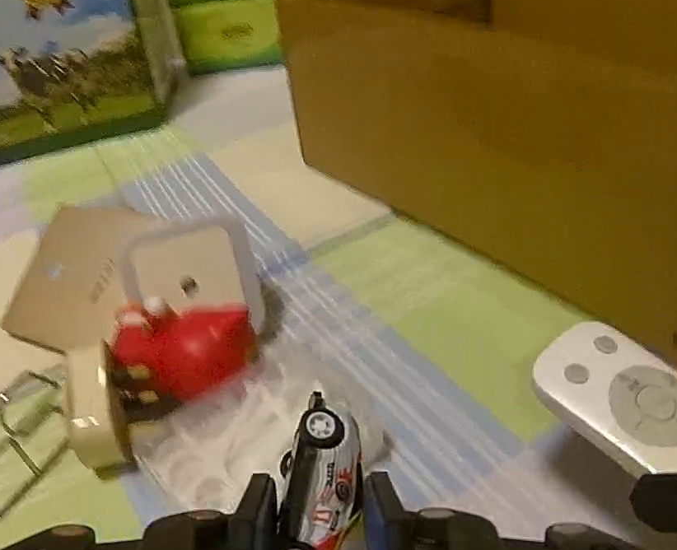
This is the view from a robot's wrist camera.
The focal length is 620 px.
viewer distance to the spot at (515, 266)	313 mm.
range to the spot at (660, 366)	177 mm.
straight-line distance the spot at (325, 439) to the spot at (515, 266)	200 mm.
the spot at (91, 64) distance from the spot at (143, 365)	347 mm.
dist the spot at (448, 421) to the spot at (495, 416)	20 mm.
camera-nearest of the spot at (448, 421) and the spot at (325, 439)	The spot at (325, 439).
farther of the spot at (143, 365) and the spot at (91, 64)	The spot at (91, 64).
